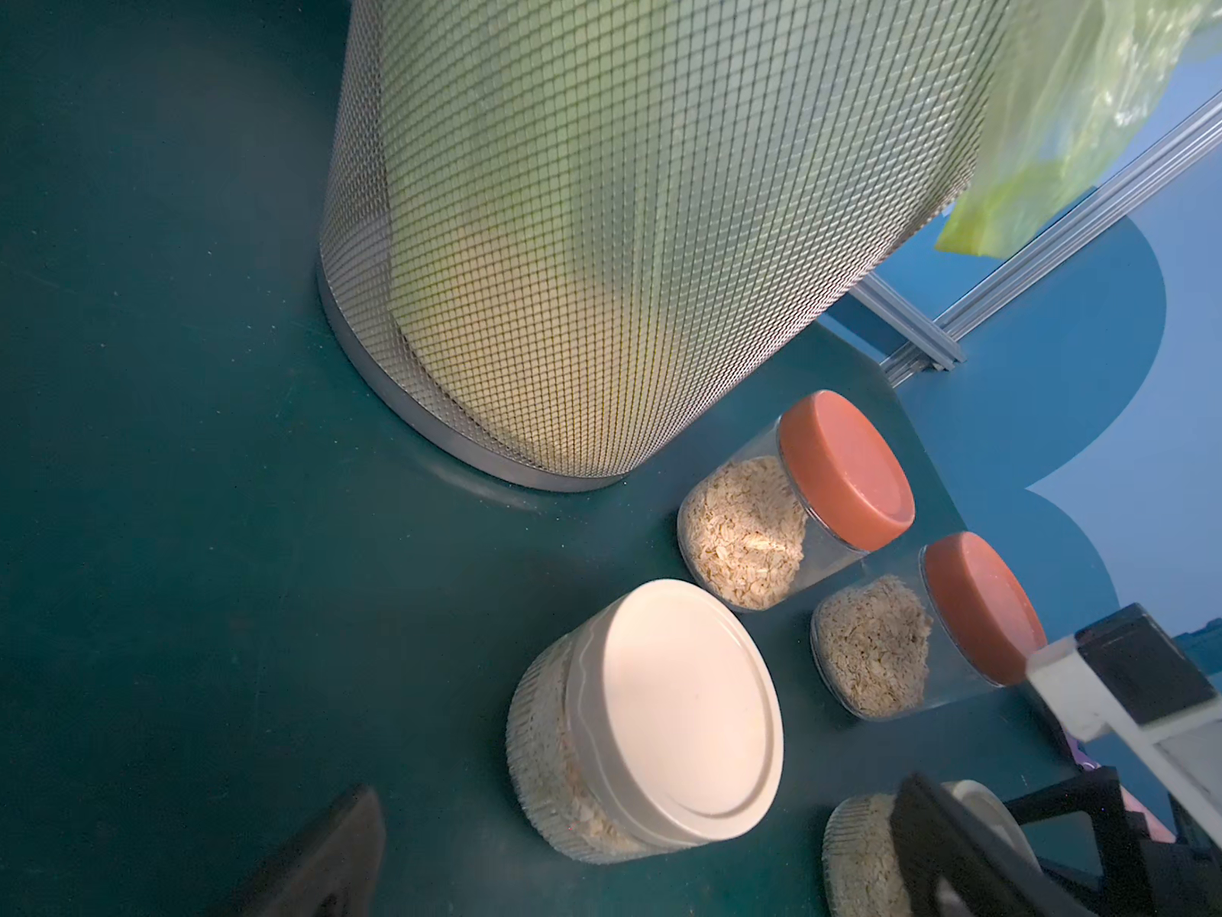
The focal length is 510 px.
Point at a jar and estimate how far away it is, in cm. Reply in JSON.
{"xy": [642, 714], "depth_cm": 15.0}
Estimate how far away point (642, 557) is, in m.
0.283
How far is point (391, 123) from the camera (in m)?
0.170
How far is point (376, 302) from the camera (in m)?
0.214
